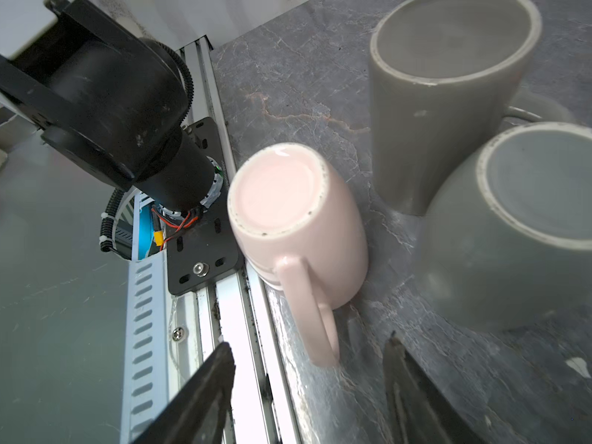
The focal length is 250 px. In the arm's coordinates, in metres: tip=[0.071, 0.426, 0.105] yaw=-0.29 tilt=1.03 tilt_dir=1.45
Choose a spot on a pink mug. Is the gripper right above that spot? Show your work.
Pink mug: at (295, 218)
Going straight down, the gripper lands at: (329, 362)
Gap right in the picture ≈ -0.001 m
Gap up in the picture ≈ 0.051 m
Picture right, in the arm's axes = (cos(yaw), sin(yaw)) = (cos(-0.29), sin(-0.29)) = (0.958, -0.286)
Picture up, in the arm's axes = (-sin(yaw), cos(yaw)) = (0.286, 0.958)
Move = gap right × picture right + gap up × picture up = -0.001 × (0.958, -0.286) + 0.051 × (0.286, 0.958) = (0.014, 0.049) m
New position = tip + move = (0.071, 0.426) + (0.014, 0.049) = (0.085, 0.475) m
Length of the move = √(0.014² + 0.049²) = 0.051 m
Lined up (within 0.02 m)? 0.051 ≥ 0.02, so no
